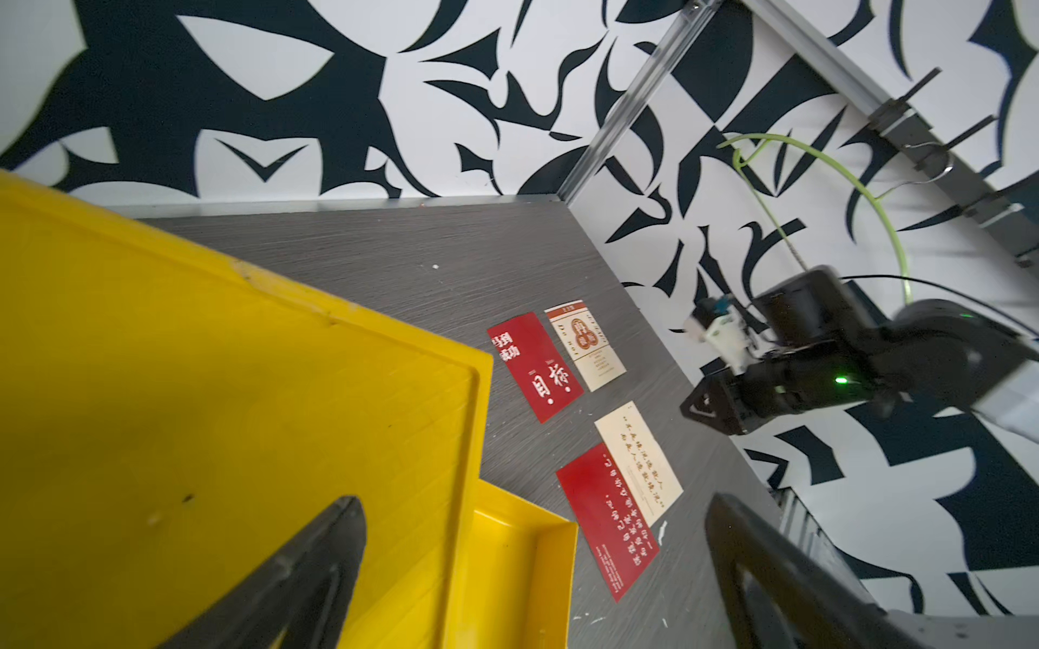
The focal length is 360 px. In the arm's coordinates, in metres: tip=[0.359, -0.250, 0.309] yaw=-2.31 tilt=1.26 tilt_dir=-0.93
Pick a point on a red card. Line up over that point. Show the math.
Red card: at (618, 535)
Spot straight below the gripper: (442, 562)
Offset right in the picture ≈ 0.297 m
Offset up in the picture ≈ 0.084 m
Picture right, in the arm's axes = (cos(yaw), sin(yaw)) = (cos(-2.31), sin(-2.31)) = (-0.674, -0.739)
Picture up, in the arm's axes = (-sin(yaw), cos(yaw)) = (0.739, -0.674)
Move = offset right × picture right + offset up × picture up = 0.297 × (-0.674, -0.739) + 0.084 × (0.739, -0.674) = (-0.138, -0.276) m
Goal = tip + move = (0.359, -0.250) + (-0.138, -0.276) = (0.221, -0.526) m
Length of the move = √((-0.138)² + (-0.276)²) = 0.309 m
Lined up already (within 0.02 m)? 0.309 ≥ 0.02, so no
